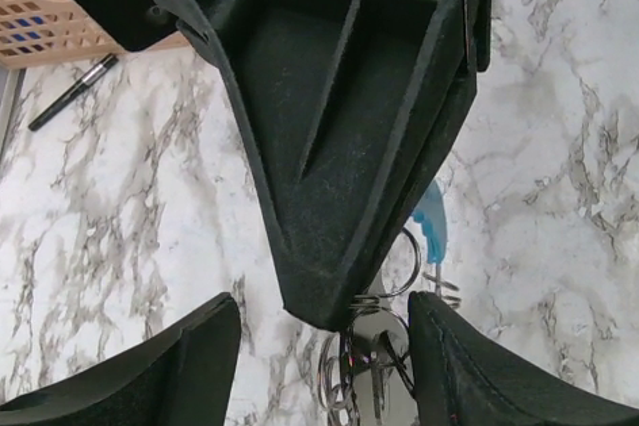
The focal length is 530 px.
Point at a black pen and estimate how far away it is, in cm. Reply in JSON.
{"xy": [110, 61], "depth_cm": 59.7}
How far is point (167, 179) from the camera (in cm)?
54.1
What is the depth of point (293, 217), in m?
0.128
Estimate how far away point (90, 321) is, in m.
0.523
